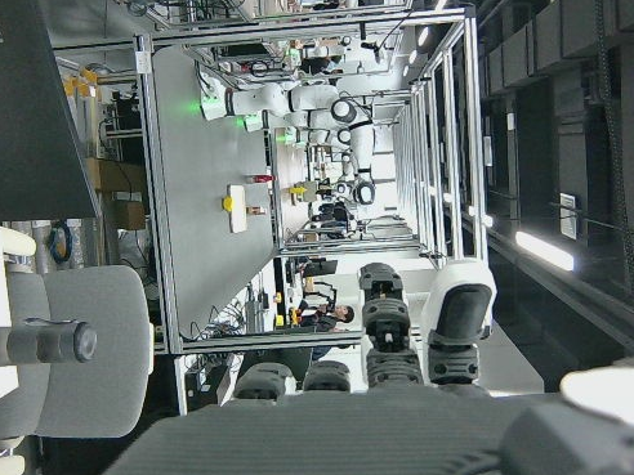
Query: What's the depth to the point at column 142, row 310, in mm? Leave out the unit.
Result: 1465
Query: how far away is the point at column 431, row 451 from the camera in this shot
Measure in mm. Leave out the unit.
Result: 110
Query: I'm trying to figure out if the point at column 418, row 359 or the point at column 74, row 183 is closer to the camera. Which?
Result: point at column 418, row 359
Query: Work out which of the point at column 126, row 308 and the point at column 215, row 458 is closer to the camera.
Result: point at column 215, row 458
